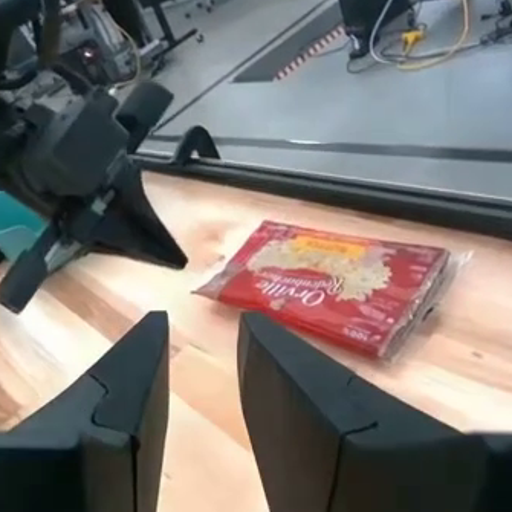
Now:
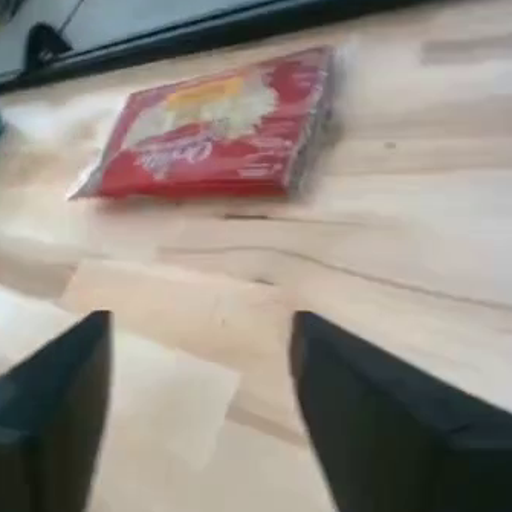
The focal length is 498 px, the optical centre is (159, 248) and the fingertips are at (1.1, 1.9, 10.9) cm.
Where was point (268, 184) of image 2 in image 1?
[364, 347]
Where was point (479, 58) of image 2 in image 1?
out of view
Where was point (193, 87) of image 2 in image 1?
[320, 239]
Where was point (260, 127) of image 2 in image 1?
[370, 297]
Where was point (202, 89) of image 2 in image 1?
[327, 244]
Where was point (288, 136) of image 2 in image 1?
[391, 314]
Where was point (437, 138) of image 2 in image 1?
out of view
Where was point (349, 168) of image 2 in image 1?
[435, 360]
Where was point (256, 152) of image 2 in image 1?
[361, 317]
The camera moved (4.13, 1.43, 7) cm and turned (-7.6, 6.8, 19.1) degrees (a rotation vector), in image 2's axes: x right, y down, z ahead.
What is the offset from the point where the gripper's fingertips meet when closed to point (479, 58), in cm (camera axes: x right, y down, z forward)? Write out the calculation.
In image 1: out of view, so can't triangulate
Depth by eye ≈ 22.7 cm
Right of the camera ≈ 14.8 cm
Down from the camera ≈ -8.8 cm
Offset = (right, down, depth) - fingertips = (14.8, -8.8, 22.7) - (1.1, 1.9, 10.9) = (13.7, -10.7, 11.8) cm
Between the fingers? no
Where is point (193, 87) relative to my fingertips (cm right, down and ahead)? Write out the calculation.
In image 1: (320, 239)
Lens distortion: small
Without the rotation = (320, 239) rotated by (7.6, -6.8, -19.1) degrees = (238, 133)
Shift in y = 133 - 87 = 46 px
Pixels from centre = 133 - 248 = -115 px
Depth = (focal length · move down - pixels from centre · move ahead) / shift = (498 · 1.43 - (-115) · 7) / 46 = (712.14 - (-805)) / 46 = 1517.14 / 46 = 33.0 cm
Right of the camera = (x - centre x) · depth / focal length = (193 - 159) · 33.0 / 498 = 2.3 cm
Down from the camera = (y - centre y) · depth / focal length = (87 - 248) · 33.0 / 498 = -10.7 cm
Offset = (right, down, depth) - fingertips = (2.3, -10.7, 33.0) - (1.1, 1.9, 10.9) = (1.2, -12.6, 22.1) cm
Between the fingers? no
